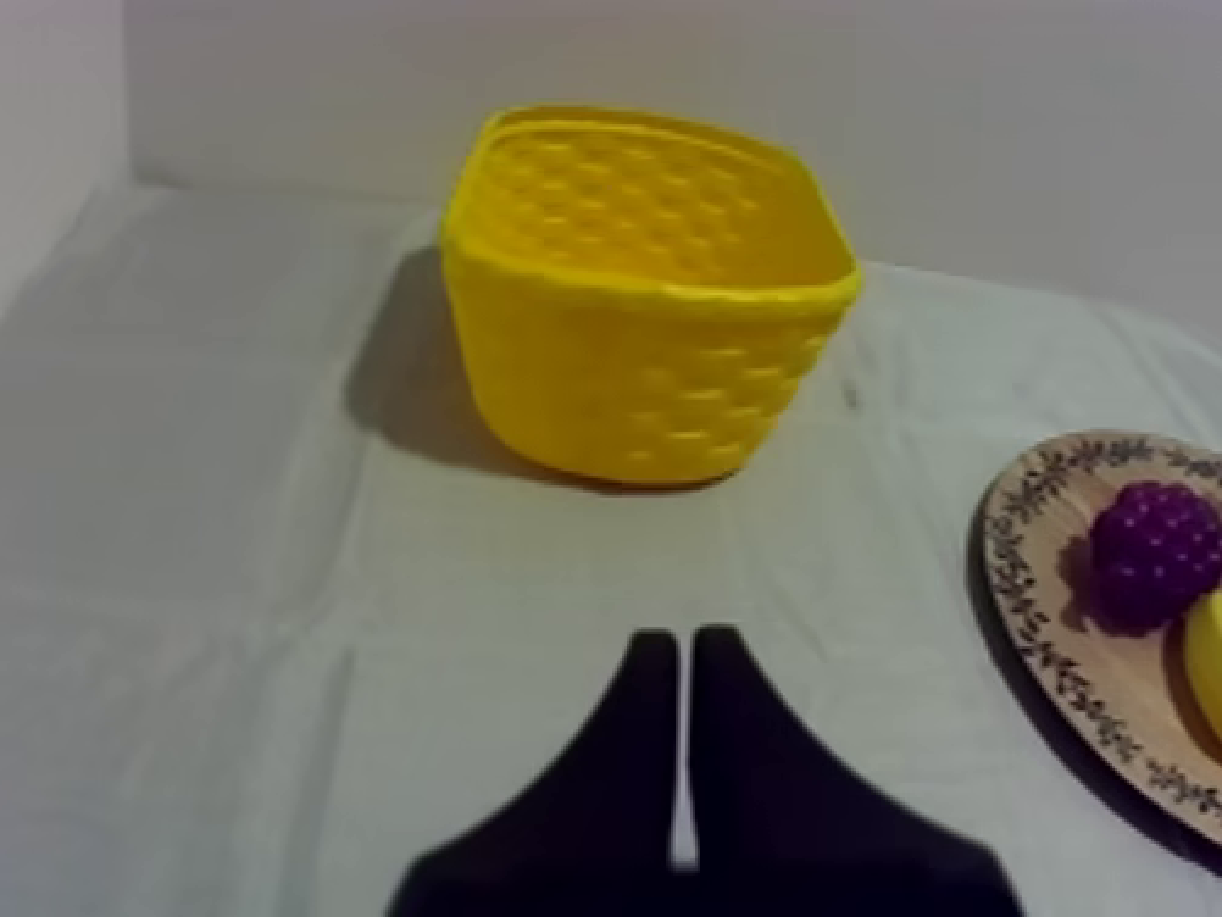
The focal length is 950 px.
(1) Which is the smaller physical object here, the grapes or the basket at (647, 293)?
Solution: grapes
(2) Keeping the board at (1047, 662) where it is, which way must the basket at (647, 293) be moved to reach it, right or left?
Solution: right
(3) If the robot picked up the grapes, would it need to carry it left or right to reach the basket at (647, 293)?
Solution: left
